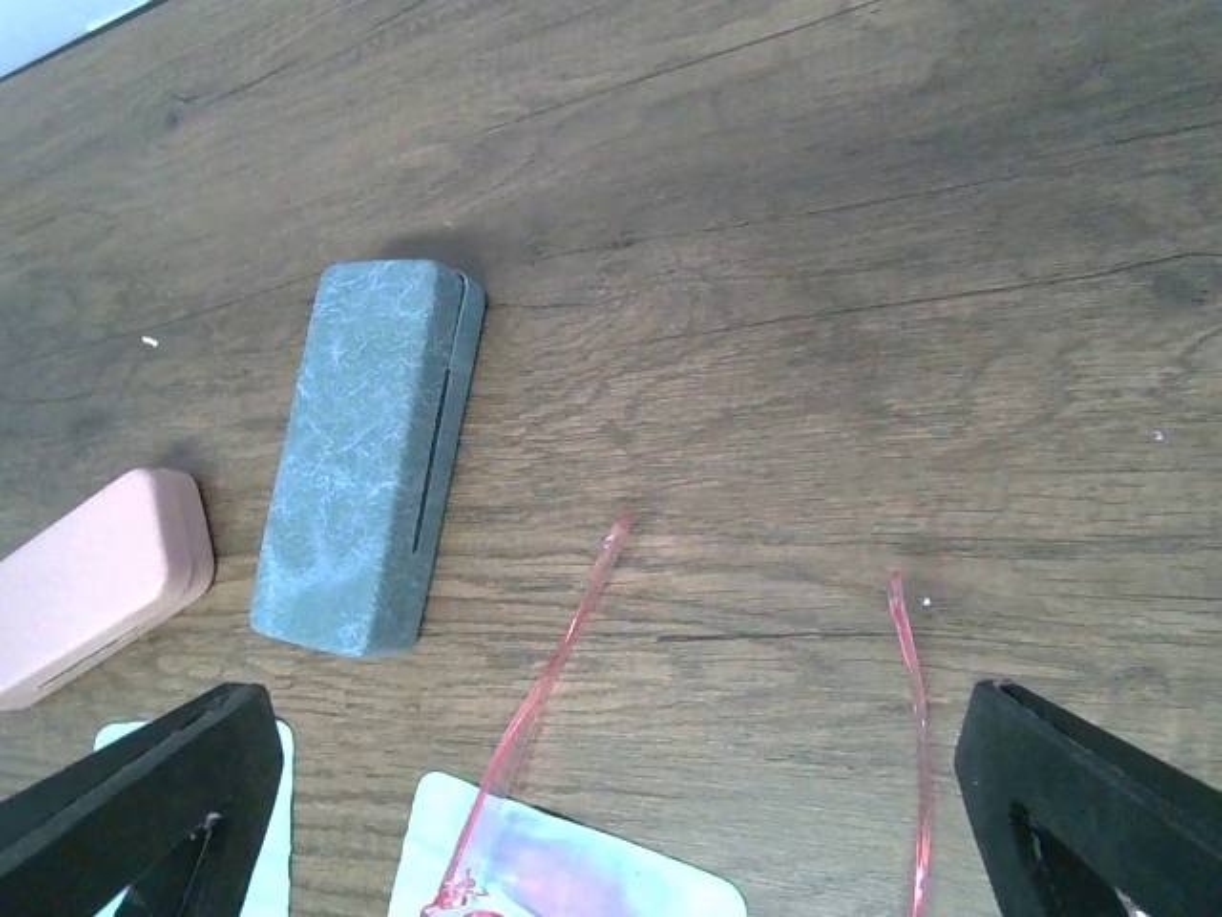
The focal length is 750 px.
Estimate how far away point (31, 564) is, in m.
0.374
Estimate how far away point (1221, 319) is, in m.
0.216
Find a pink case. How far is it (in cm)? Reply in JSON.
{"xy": [125, 562], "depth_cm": 34.6}
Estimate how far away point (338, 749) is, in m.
0.315
